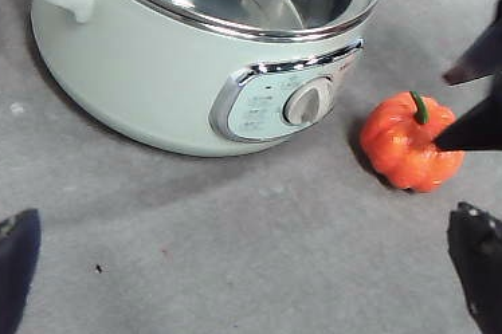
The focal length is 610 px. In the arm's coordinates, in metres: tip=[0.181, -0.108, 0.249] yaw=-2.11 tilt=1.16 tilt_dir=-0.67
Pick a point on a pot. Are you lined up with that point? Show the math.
Pot: pixel (251, 35)
Going straight down, the gripper lands: below the picture
Gap right in the picture ≈ 0.034 m
Gap up in the picture ≈ 0.201 m
Picture right, in the arm's axes = (cos(yaw), sin(yaw)) = (cos(-2.11), sin(-2.11)) = (-0.513, -0.858)
Picture up, in the arm's axes = (-sin(yaw), cos(yaw)) = (0.858, -0.513)
Move = gap right × picture right + gap up × picture up = 0.034 × (-0.513, -0.858) + 0.201 × (0.858, -0.513) = (0.155, -0.132) m
Goal = tip + move = (0.181, -0.108) + (0.155, -0.132) = (0.336, -0.240) m
Length of the move = √(0.155² + (-0.132)²) = 0.204 m
Lined up (within 0.02 m)? 0.204 ≥ 0.02, so no
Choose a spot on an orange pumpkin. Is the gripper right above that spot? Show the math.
Orange pumpkin: pixel (400, 132)
Going straight down, the gripper lands: below the picture
Gap right in the picture ≈ 0.182 m
Gap up in the picture ≈ 0.241 m
Picture right, in the arm's axes = (cos(yaw), sin(yaw)) = (cos(-2.11), sin(-2.11)) = (-0.513, -0.858)
Picture up, in the arm's axes = (-sin(yaw), cos(yaw)) = (0.858, -0.513)
Move = gap right × picture right + gap up × picture up = 0.182 × (-0.513, -0.858) + 0.241 × (0.858, -0.513) = (0.113, -0.280) m
Goal = tip + move = (0.181, -0.108) + (0.113, -0.280) = (0.294, -0.388) m
Length of the move = √(0.113² + (-0.280)²) = 0.302 m
Lined up (within 0.02 m)? 0.302 ≥ 0.02, so no
